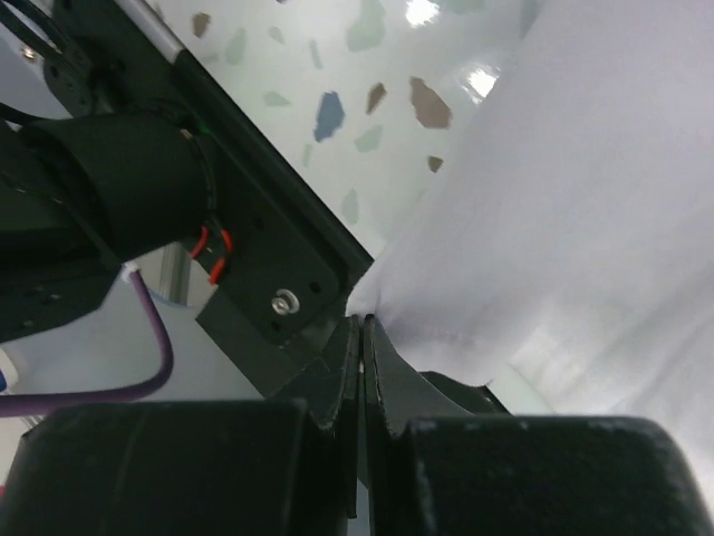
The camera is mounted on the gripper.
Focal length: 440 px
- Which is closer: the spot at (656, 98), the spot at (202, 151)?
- It looks like the spot at (656, 98) is nearer.
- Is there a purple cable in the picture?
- Yes, at the left
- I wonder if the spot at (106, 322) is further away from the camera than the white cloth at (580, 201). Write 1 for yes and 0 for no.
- 1
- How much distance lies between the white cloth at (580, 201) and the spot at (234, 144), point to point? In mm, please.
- Approximately 148 mm.
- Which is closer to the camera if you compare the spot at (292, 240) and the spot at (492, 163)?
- It's the spot at (492, 163).
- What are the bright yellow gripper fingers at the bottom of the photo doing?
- The fingers are black, not yellow; they're holding fabric
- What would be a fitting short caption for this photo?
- Robot gripper pinching a white cloth
